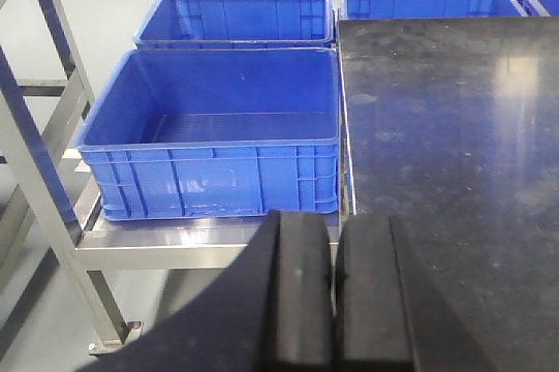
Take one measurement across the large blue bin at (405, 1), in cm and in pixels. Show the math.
Actual size ≈ 36.6 cm
Edge pixels: (345, 2), (512, 0)
Apparent size = √((512 - 345)² + (2 - 0)²) = 167 px
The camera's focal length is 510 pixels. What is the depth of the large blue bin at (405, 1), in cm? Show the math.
Distance = focal length × actual size / apparent size = 510 × 36.6 / 167 = 111.8 cm
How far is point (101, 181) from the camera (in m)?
0.85
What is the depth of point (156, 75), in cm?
108.7
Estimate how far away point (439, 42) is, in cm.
55.8
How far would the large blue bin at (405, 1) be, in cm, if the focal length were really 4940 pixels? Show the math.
Distance = focal length × actual size / apparent size = 4940 × 36.6 / 167 = 1082.7 cm
